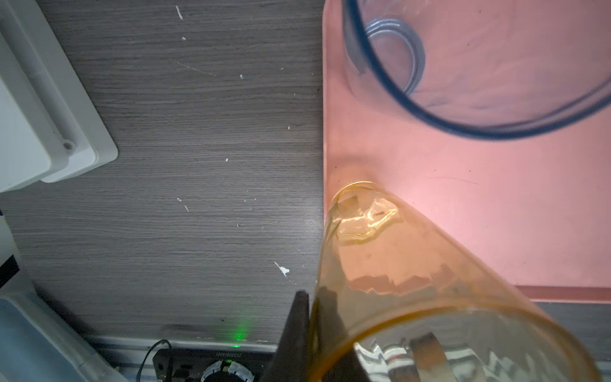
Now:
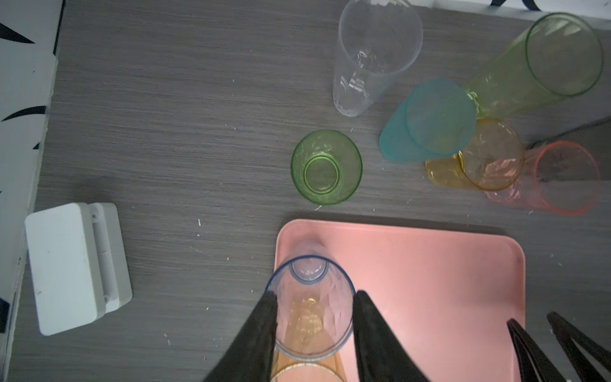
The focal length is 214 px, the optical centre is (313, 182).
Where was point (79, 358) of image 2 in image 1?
[88, 231]
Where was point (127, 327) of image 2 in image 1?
[128, 192]
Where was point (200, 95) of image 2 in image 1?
out of view
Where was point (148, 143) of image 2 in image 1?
out of view
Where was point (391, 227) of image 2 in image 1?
out of view
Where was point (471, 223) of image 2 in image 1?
out of view
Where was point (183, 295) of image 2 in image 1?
[187, 144]
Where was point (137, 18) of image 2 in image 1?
out of view
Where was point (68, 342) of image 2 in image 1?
[67, 213]
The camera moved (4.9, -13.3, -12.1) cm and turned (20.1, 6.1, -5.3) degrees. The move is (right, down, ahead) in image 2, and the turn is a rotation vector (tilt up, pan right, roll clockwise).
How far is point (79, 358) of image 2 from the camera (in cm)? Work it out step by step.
Match in image 1: (88, 231)
Lens distortion: small, but non-square pixels can throw off triangulation
Estimated depth ≈ 30.8 cm
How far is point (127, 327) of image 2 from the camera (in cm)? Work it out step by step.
Match in image 1: (128, 192)
Lens distortion: small, but non-square pixels can throw off triangulation
Estimated depth ≈ 31.3 cm
